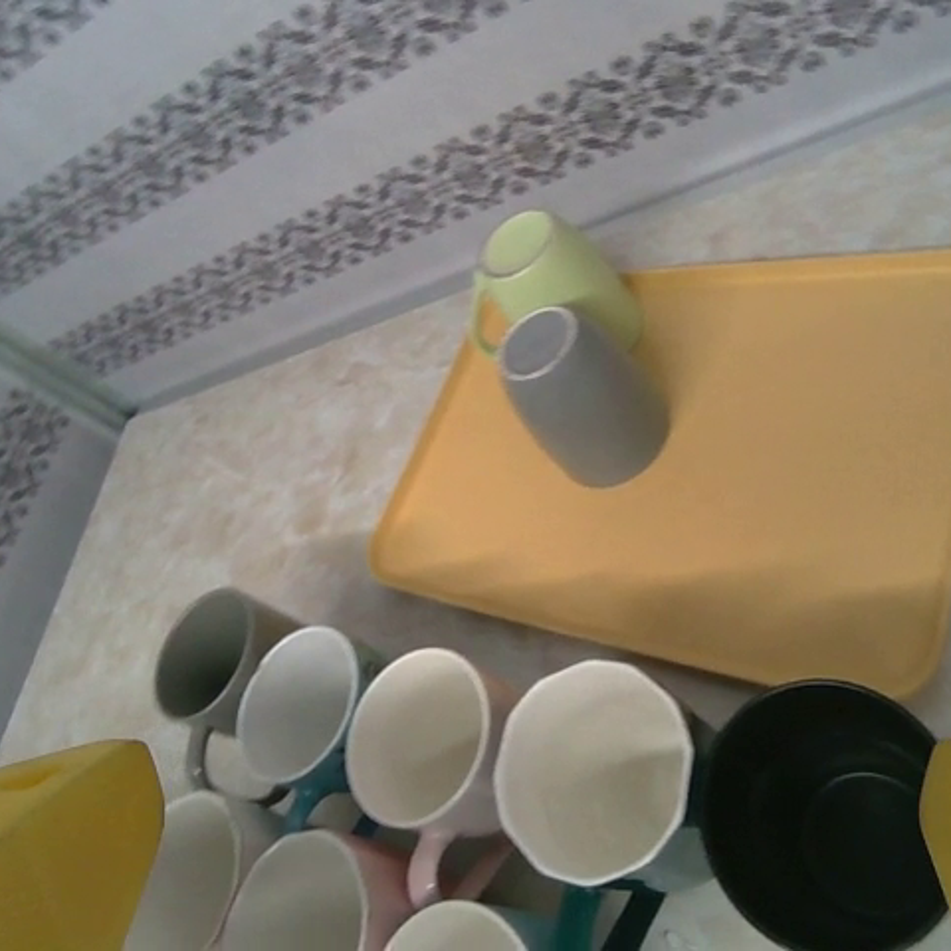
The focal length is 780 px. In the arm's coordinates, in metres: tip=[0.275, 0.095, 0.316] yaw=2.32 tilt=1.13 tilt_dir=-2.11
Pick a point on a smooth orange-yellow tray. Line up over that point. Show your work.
Smooth orange-yellow tray: at (785, 545)
Where the gripper would land: (920, 939)
Offset right in the picture ≈ -0.019 m
Offset up in the picture ≈ 0.185 m
Picture right, in the arm's axes = (cos(yaw), sin(yaw)) = (cos(2.32), sin(2.32)) = (-0.681, 0.732)
Picture up, in the arm's axes = (-sin(yaw), cos(yaw)) = (-0.732, -0.681)
Move = offset right · picture right + offset up · picture up = -0.019 · (-0.681, 0.732) + 0.185 · (-0.732, -0.681) = (-0.122, -0.140) m
Target = tip + move = (0.275, 0.095) + (-0.122, -0.140) = (0.153, -0.045) m
Distance to move = √((-0.122)² + (-0.140)²) = 0.186 m
Lined up to begin with (within 0.02 m)? 0.186 ≥ 0.02, so no
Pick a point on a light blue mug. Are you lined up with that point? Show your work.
Light blue mug: at (306, 688)
Where the gripper would land: (920, 939)
Offset right in the picture ≈ -0.287 m
Offset up in the picture ≈ 0.135 m
Picture right, in the arm's axes = (cos(yaw), sin(yaw)) = (cos(2.32), sin(2.32)) = (-0.681, 0.732)
Picture up, in the arm's axes = (-sin(yaw), cos(yaw)) = (-0.732, -0.681)
Move = offset right · picture right + offset up · picture up = -0.287 · (-0.681, 0.732) + 0.135 · (-0.732, -0.681) = (0.097, -0.302) m
Target = tip + move = (0.275, 0.095) + (0.097, -0.302) = (0.372, -0.207) m
Distance to move = √(0.097² + (-0.302)²) = 0.317 m
Lined up (within 0.02 m)? 0.317 ≥ 0.02, so no
